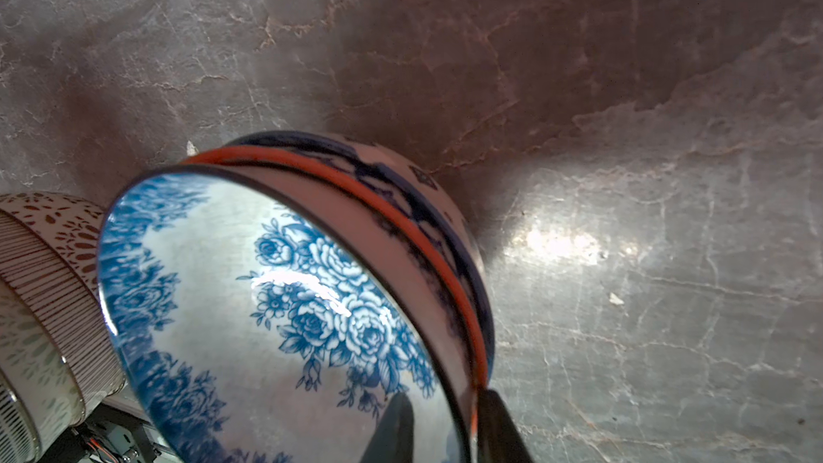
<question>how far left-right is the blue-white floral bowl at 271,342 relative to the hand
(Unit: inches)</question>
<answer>Left: 2.6 inches.</answer>
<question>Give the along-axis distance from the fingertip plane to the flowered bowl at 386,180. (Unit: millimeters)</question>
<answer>21 millimeters.</answer>
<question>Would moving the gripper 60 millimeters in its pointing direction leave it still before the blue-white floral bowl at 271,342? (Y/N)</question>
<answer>N.</answer>
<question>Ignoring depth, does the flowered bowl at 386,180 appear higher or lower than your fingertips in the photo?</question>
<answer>Higher.</answer>
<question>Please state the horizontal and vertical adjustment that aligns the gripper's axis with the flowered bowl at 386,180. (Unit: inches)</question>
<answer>Left: 0.5 inches, up: 2.1 inches.</answer>
